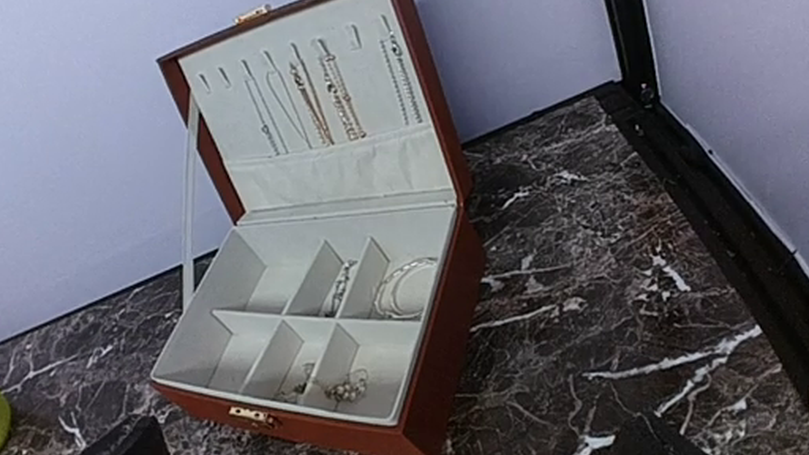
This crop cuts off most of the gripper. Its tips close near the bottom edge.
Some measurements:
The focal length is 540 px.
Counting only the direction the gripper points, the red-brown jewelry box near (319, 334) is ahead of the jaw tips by 9.8 in.
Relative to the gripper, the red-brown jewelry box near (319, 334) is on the left.
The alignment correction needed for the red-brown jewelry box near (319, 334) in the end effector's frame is 2.1 in left and 7.7 in down.
